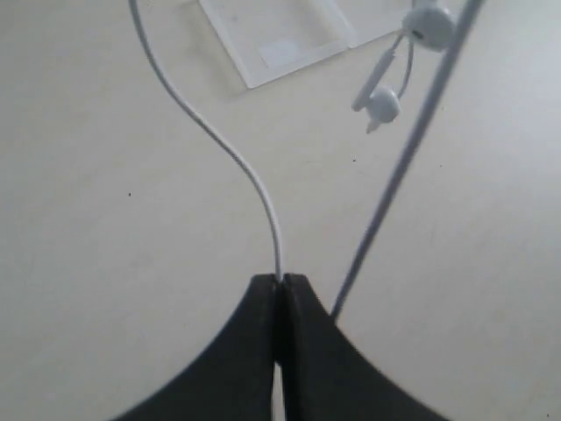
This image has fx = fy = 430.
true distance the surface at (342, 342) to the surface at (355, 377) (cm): 1.2
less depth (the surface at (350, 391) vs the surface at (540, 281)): surface at (350, 391)
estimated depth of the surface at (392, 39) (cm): 37.1
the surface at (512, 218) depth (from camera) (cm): 30.2
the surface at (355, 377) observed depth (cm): 7.1
